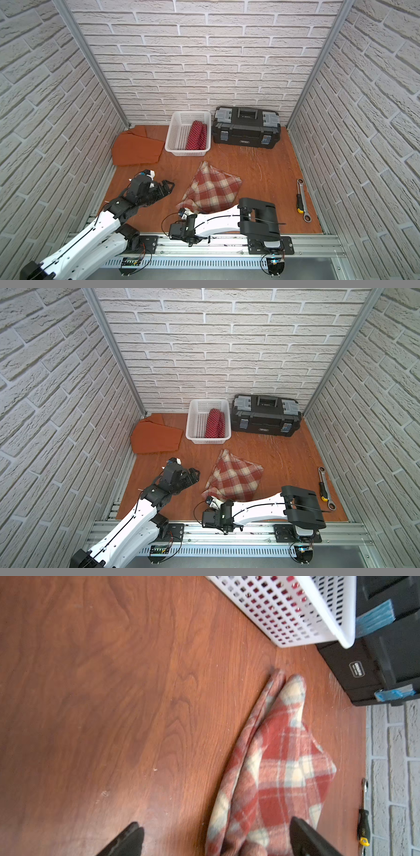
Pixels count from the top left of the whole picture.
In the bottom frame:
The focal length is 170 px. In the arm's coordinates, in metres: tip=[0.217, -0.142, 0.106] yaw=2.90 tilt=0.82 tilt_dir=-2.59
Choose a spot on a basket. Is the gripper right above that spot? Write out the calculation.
Basket: at (292, 610)
Spot straight below the gripper: (161, 789)
Offset right in the picture ≈ 0.143 m
Offset up in the picture ≈ 0.205 m
Picture right, in the arm's axes = (cos(yaw), sin(yaw)) = (cos(2.90), sin(2.90)) = (-0.971, 0.239)
Picture up, in the arm's axes = (-sin(yaw), cos(yaw)) = (-0.239, -0.971)
Move = offset right × picture right + offset up × picture up = 0.143 × (-0.971, 0.239) + 0.205 × (-0.239, -0.971) = (-0.188, -0.165) m
Goal = tip + move = (0.217, -0.142) + (-0.188, -0.165) = (0.029, -0.307) m
Length of the move = √((-0.188)² + (-0.165)²) = 0.250 m
Lined up (within 0.02 m)? 0.250 ≥ 0.02, so no
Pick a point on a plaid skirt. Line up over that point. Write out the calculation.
Plaid skirt: at (280, 770)
Spot straight below the gripper: (161, 789)
Offset right in the picture ≈ 0.190 m
Offset up in the picture ≈ 0.003 m
Picture right, in the arm's axes = (cos(yaw), sin(yaw)) = (cos(2.90), sin(2.90)) = (-0.971, 0.239)
Picture up, in the arm's axes = (-sin(yaw), cos(yaw)) = (-0.239, -0.971)
Move = offset right × picture right + offset up × picture up = 0.190 × (-0.971, 0.239) + 0.003 × (-0.239, -0.971) = (-0.185, 0.042) m
Goal = tip + move = (0.217, -0.142) + (-0.185, 0.042) = (0.032, -0.100) m
Length of the move = √((-0.185)² + 0.042²) = 0.190 m
Lined up before moving (within 0.02 m)? 0.190 ≥ 0.02, so no
